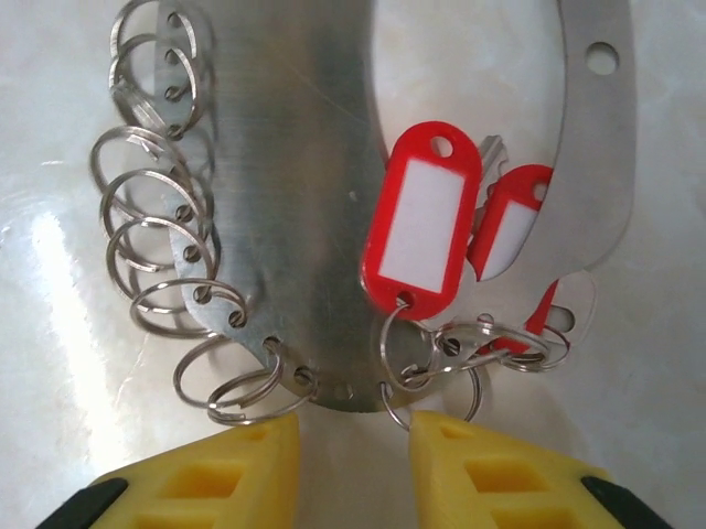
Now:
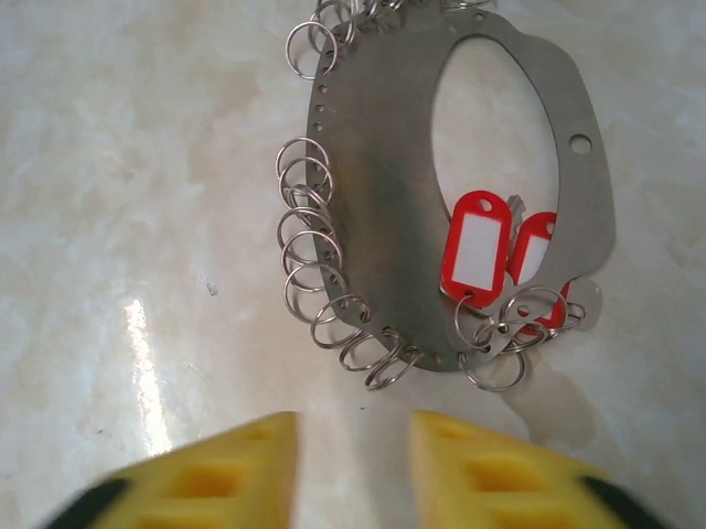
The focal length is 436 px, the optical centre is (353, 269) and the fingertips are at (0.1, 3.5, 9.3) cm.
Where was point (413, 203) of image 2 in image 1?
[329, 128]
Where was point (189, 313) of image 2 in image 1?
out of view
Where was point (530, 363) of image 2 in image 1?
[488, 380]
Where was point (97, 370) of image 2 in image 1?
out of view
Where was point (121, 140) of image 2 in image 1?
out of view
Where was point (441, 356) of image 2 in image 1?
[353, 386]
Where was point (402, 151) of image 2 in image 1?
[320, 36]
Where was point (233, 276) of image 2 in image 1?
[28, 215]
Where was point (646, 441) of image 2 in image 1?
[638, 468]
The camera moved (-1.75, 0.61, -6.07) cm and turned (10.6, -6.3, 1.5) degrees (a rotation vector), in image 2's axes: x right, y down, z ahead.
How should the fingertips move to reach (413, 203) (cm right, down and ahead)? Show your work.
Same point in image 1: (329, 128)
Lens distortion: small
With the camera's turn undone = (329, 128) rotated by (-10.6, 6.3, -1.5) degrees = (375, 213)
Shift in x = 375 − 413 = -38 px
Pixels from centre = 375 − 353 = 22 px
Depth = (focal length × move right − pixels from centre × move ahead) / shift = (436 × (-1.75) − 22 × (-6.07)) / (-38) = (-763 − (-133.54)) / (-38) = -629.46 / (-38) = 16.6 cm
Right of the camera = (x − centre x) × depth / focal length = (413 − 353) × 16.6 / 436 = 2.3 cm
Down from the camera = (y − centre y) × depth / focal length = (203 − 269) × 16.6 / 436 = -2.5 cm
Offset = (right, down, depth) − fingertips = (2.3, -2.5, 16.6) − (0.1, 3.5, 9.3) = (2.2, -6.0, 7.3) cm
Between the fingers? no
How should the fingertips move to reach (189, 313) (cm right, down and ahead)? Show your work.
Same point in image 1: out of view, so can't triangulate
Depth ≈ 16.5 cm
Right of the camera = (x − centre x) × depth / focal length = (189 − 353) × 16.5 / 436 = -6.2 cm
Down from the camera = (y − centre y) × depth / focal length = (313 − 269) × 16.5 / 436 = 1.7 cm
Offset = (right, down, depth) − fingertips = (-6.2, 1.7, 16.5) − (0.1, 3.5, 9.3) = (-6.3, -1.8, 7.2) cm
Between the fingers? no
